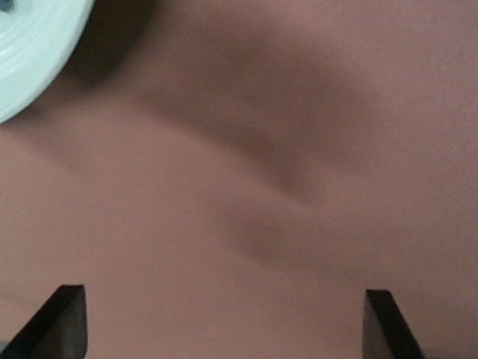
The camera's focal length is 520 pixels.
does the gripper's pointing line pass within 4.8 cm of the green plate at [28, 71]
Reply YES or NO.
NO.

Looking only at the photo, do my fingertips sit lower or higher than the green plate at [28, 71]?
Lower.

